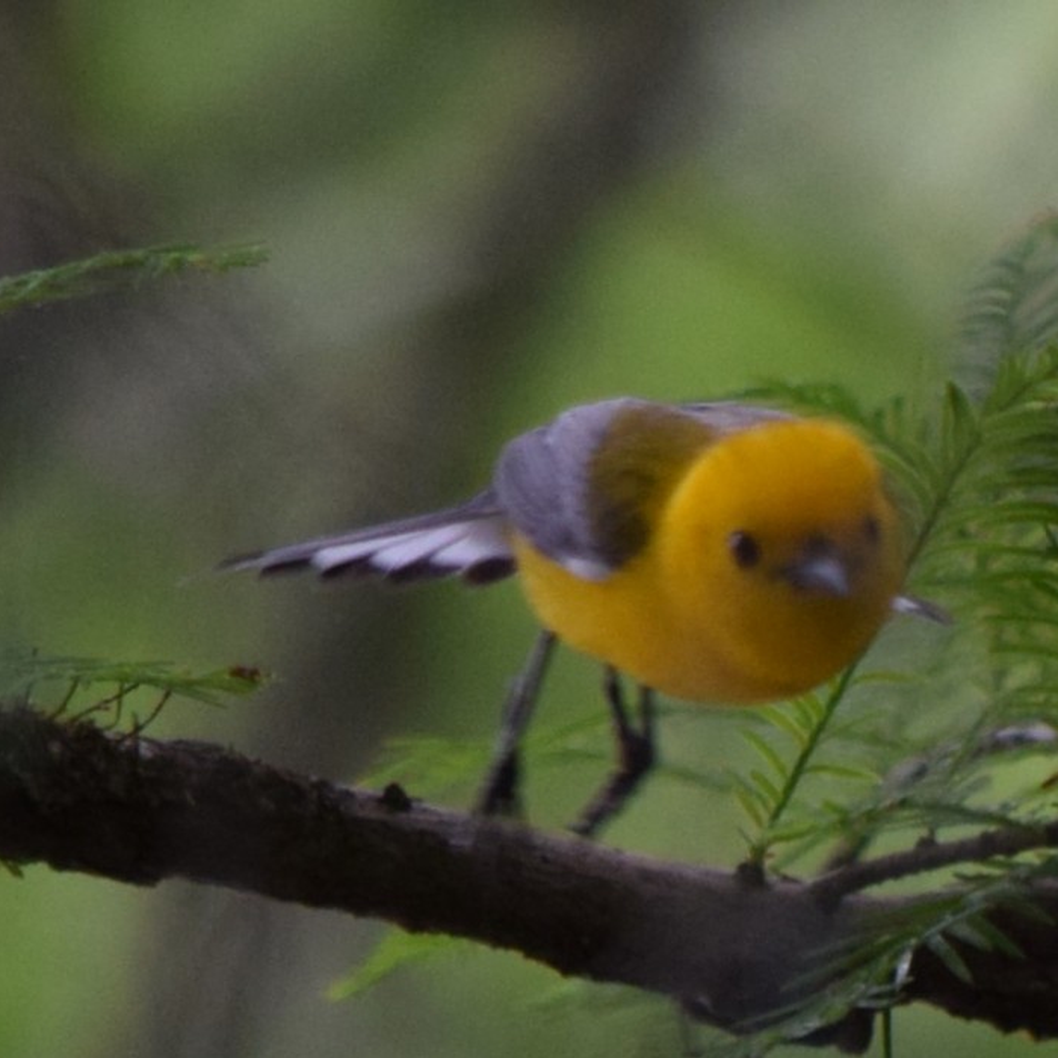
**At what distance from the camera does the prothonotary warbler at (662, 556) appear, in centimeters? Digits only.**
42.4

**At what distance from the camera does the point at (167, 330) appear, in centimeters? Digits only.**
36.5

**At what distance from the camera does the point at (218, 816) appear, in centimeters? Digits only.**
31.3

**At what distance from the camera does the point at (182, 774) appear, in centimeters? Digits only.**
30.9

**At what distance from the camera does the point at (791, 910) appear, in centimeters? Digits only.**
33.1

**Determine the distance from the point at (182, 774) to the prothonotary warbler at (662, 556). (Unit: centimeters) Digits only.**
12.8

